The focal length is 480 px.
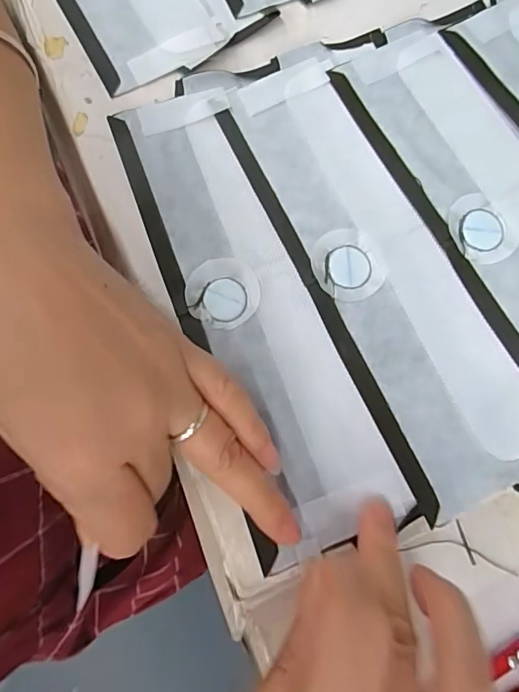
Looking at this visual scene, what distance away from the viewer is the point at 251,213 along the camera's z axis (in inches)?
9.44

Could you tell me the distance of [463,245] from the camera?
23.6cm

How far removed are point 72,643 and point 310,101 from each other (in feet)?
1.403

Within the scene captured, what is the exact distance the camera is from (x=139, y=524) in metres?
0.191

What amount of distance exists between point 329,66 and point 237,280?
134 mm

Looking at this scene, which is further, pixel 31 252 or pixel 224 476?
pixel 224 476

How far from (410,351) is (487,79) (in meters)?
0.160

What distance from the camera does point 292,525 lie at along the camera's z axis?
21.7cm

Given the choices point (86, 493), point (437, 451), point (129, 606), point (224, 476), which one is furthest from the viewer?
point (129, 606)

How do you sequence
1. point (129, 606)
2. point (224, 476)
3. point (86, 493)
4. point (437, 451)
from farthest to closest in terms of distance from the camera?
1. point (129, 606)
2. point (437, 451)
3. point (224, 476)
4. point (86, 493)

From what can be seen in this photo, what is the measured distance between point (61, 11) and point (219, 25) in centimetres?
9.4

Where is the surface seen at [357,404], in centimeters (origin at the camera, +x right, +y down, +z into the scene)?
(4.6, 2.2, 23.6)

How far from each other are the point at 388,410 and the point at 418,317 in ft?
0.151

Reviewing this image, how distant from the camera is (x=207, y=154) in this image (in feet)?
0.793

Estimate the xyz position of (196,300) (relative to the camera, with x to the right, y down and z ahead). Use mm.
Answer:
(-31, -26, 236)

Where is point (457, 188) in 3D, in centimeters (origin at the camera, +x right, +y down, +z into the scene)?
(10.3, -8.4, 23.6)

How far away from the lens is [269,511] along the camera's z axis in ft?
0.695

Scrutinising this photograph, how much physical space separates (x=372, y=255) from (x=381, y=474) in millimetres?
100

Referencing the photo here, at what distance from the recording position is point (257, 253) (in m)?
0.238

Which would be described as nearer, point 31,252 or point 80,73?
point 31,252

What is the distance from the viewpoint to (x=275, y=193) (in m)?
0.238

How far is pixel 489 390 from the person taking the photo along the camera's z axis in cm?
23.3
